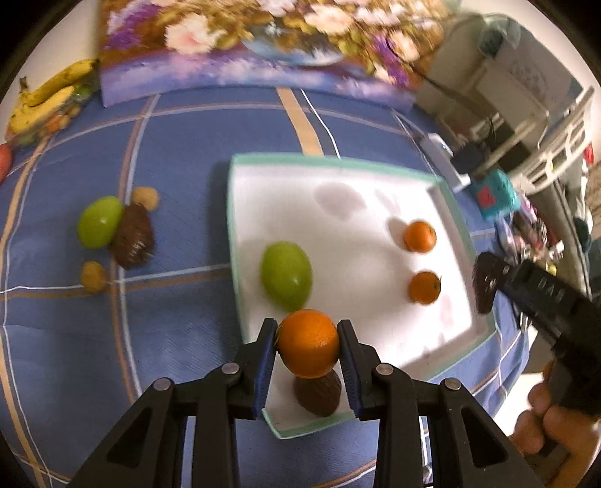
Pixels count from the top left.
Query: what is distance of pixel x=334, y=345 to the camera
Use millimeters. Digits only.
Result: 104
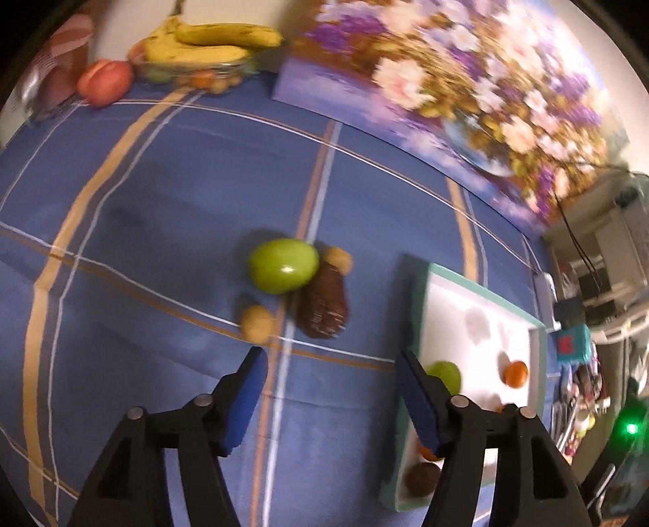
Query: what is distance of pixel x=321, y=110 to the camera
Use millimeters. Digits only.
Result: 282
